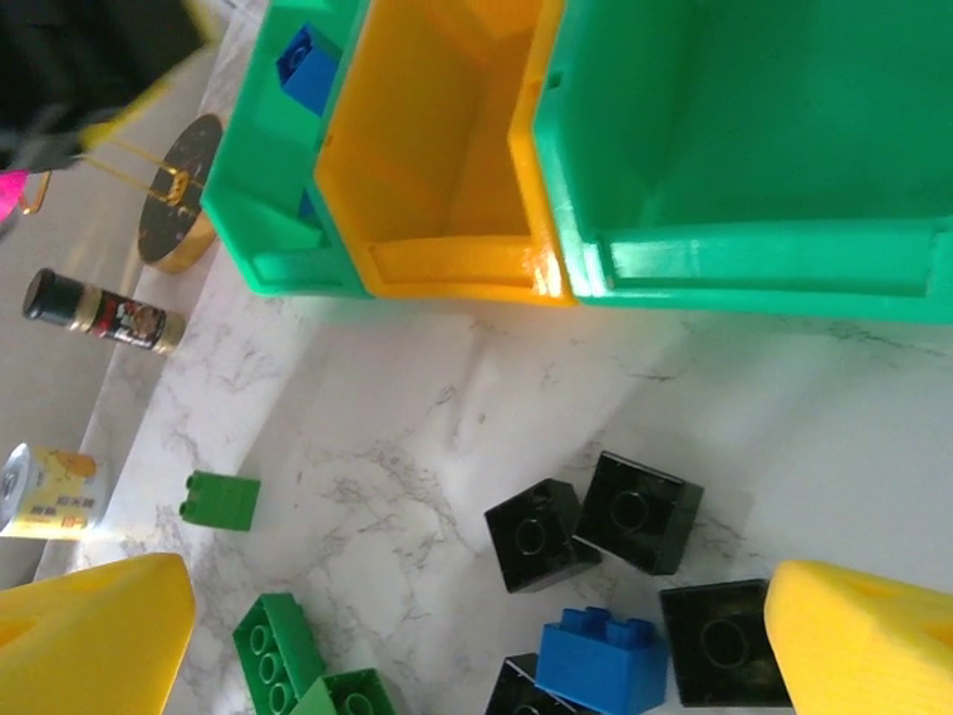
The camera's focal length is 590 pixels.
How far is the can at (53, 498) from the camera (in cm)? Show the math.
Actual span ≈ 7.2 cm
Opposite edges: (51, 538), (57, 451)
Apparent span = √((57 − 51)² + (538 − 451)²) = 87 px
Distance = focal length × actual span / apparent span = 590 × 7.2 / 87 = 48.8 cm
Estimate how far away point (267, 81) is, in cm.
36.1
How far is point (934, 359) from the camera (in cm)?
17.2
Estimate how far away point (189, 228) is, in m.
0.501
